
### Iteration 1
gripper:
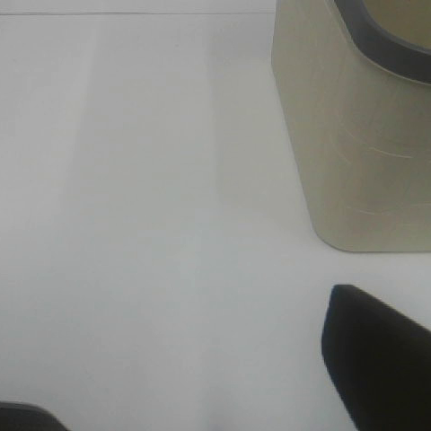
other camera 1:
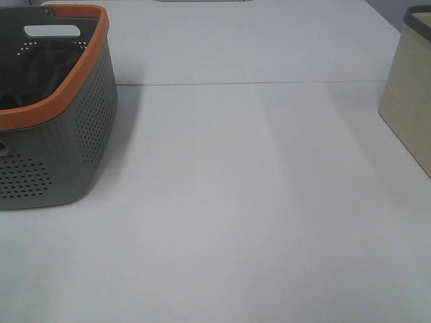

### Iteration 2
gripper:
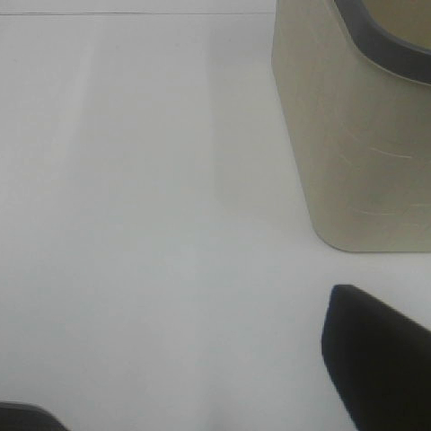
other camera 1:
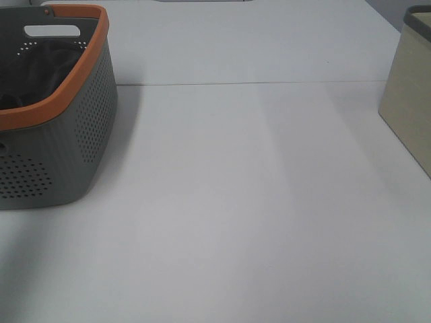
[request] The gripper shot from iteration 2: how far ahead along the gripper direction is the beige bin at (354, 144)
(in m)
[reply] about 0.205 m
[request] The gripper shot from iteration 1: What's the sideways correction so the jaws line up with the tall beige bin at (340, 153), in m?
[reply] right by 0.145 m
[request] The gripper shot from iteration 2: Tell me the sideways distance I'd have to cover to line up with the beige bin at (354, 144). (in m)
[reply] right by 0.146 m
